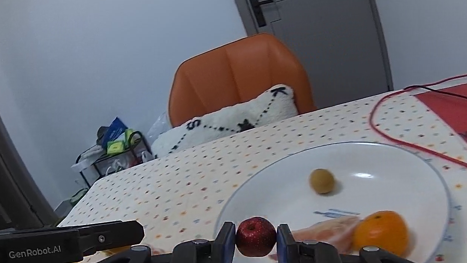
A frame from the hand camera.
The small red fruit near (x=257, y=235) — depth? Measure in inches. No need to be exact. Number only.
5
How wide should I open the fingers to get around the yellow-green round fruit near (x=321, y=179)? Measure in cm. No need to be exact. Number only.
3
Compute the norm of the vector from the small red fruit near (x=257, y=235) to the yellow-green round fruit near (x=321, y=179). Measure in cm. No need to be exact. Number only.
17
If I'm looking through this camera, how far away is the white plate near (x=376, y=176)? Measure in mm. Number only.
274
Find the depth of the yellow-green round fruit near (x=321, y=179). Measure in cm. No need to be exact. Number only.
29
